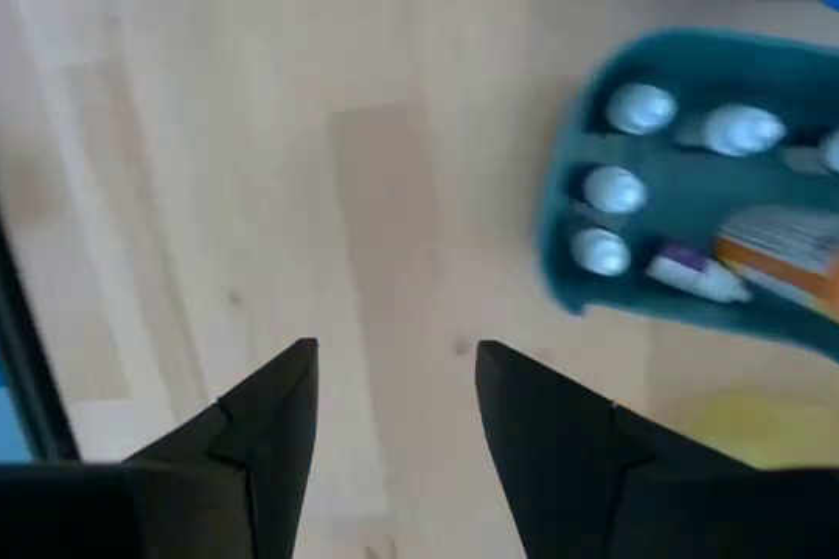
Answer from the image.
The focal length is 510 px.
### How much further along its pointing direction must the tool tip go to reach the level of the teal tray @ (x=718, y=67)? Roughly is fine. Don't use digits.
one hundred one millimetres

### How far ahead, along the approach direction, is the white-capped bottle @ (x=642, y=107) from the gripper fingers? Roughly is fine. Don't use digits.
ninety-eight millimetres

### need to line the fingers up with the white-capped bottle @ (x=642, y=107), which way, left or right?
right

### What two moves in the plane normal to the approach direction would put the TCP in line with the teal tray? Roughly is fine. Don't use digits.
one hundred twenty-one millimetres right and sixty-three millimetres up

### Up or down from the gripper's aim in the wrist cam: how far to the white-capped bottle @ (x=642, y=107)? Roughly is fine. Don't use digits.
forty-nine millimetres up

